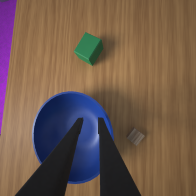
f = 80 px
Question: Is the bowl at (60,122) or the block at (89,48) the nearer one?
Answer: Should be the block.

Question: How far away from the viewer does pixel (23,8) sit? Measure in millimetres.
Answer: 210 mm, roughly.

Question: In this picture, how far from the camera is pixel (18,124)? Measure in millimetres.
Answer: 186 mm or so.

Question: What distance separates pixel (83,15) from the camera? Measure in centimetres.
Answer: Around 17.2 cm.

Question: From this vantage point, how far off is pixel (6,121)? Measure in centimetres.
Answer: It's about 19.4 cm away.

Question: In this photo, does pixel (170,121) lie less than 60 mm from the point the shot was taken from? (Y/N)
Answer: N

